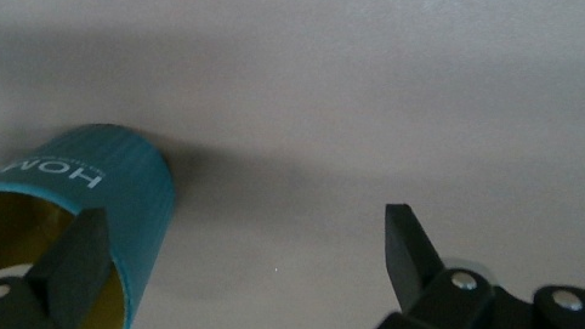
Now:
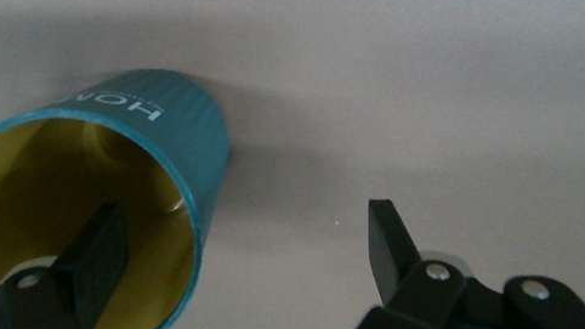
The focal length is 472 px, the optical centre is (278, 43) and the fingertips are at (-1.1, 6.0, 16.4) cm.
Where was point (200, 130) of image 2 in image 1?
[141, 190]
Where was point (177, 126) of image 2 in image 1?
[117, 190]
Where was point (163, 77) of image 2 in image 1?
[111, 135]
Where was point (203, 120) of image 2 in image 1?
[145, 179]
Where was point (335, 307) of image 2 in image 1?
out of view
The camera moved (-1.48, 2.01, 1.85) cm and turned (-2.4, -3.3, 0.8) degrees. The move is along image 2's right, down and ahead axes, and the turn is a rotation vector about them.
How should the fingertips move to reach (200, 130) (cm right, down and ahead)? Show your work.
In image 1: (141, 190)
Lens distortion: small
Corrected for the turn = (141, 190) rotated by (2.4, 3.3, -0.8) degrees = (173, 168)
Disparity in y = 168 - 130 = 38 px
Pixels from centre = 168 - 43 = 125 px
Depth = (focal length * move down - pixels from centre * move ahead) / disparity = (472 * 2.01 - 125 * 1.85) / 38 = (948.72 - 231.25) / 38 = 717.47 / 38 = 18.9 cm
Right of the camera = (x - centre x) * depth / focal length = (200 - 278) * 18.9 / 472 = -3.1 cm
Down from the camera = (y - centre y) * depth / focal length = (130 - 43) * 18.9 / 472 = 3.5 cm
From the fingertips = (right, down, depth) - fingertips = (-3.1, 3.5, 18.9) - (-1.1, 6.0, 16.4) = (-2.0, -2.5, 2.5) cm
Between the fingers? no
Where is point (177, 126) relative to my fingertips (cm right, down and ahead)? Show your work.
In image 1: (117, 190)
Lens distortion: small
Corrected for the turn = (117, 190) rotated by (2.4, 3.3, -0.8) degrees = (150, 168)
Disparity in y = 168 - 126 = 42 px
Pixels from centre = 168 - 43 = 125 px
Depth = (focal length * move down - pixels from centre * move ahead) / disparity = (472 * 2.01 - 125 * 1.85) / 42 = (948.72 - 231.25) / 42 = 717.47 / 42 = 17.1 cm
Right of the camera = (x - centre x) * depth / focal length = (177 - 278) * 17.1 / 472 = -3.7 cm
Down from the camera = (y - centre y) * depth / focal length = (126 - 43) * 17.1 / 472 = 3.0 cm
From the fingertips = (right, down, depth) - fingertips = (-3.7, 3.0, 17.1) - (-1.1, 6.0, 16.4) = (-2.6, -3.0, 0.7) cm
Between the fingers? no
